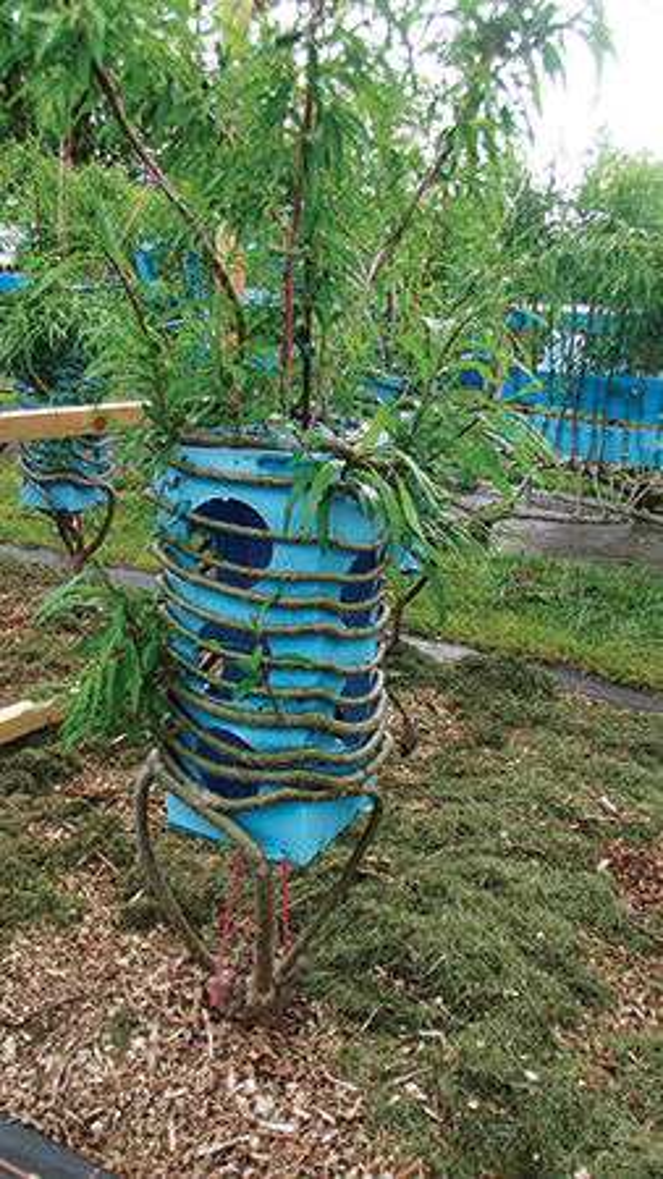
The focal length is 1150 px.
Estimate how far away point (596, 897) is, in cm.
188.9
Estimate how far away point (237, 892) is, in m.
1.829
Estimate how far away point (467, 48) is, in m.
1.171
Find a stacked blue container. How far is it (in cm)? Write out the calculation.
Pixel: (286, 643)
Edges: (239, 449), (302, 863)
Span in pixels = √((302 − 239)² + (863 − 449)²) = 419 px
Real span ≈ 49.0 cm
Depth = focal length × real span ÷ span in pixels = 1150 × 49.0 ÷ 419 = 134.5 cm
